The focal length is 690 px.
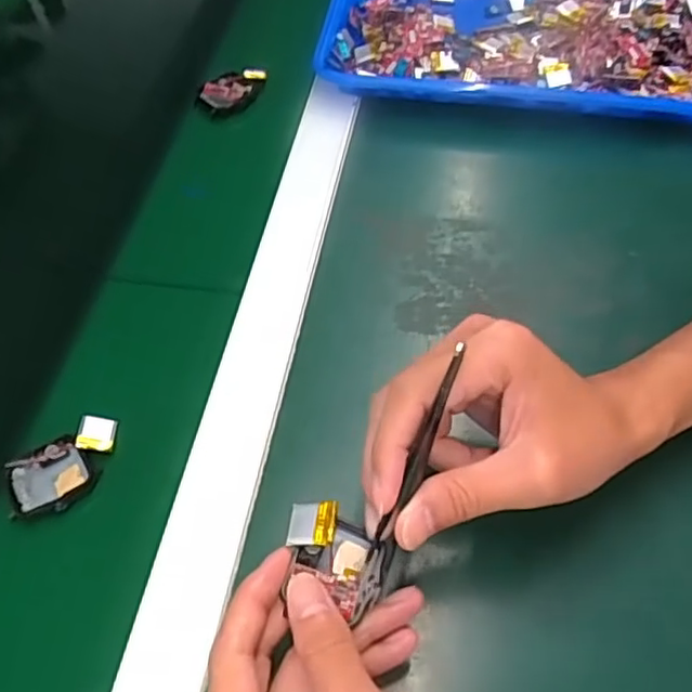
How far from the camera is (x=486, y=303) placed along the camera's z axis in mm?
434

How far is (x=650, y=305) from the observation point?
426mm

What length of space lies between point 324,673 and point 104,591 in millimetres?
177

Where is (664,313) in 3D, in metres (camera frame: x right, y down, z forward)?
(0.197, -0.020, 0.422)

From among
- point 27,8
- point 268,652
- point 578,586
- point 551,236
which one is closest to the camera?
point 268,652

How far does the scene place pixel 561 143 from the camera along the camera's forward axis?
1.744 feet

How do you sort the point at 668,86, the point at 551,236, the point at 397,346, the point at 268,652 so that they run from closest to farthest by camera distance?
the point at 268,652 → the point at 397,346 → the point at 551,236 → the point at 668,86

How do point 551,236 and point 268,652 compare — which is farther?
point 551,236

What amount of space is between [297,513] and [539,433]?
4.34 inches

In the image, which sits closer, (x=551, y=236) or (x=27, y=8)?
(x=551, y=236)

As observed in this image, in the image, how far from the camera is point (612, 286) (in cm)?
43.9

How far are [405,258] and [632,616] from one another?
0.810 ft

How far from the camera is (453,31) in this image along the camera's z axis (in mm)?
553

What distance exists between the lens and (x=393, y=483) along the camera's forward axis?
0.277 m

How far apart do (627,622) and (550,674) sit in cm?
4.6

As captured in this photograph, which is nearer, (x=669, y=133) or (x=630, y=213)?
(x=630, y=213)

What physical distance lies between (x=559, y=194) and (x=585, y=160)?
51 millimetres

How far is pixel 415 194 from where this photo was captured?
1.607ft

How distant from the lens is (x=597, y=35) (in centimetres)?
53.5

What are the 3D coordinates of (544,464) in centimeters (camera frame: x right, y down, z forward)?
(8.0, 4.7, 27.7)

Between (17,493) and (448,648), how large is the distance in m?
0.238

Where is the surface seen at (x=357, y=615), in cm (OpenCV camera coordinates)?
(0.5, 11.3, 29.2)

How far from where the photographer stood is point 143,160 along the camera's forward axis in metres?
2.046
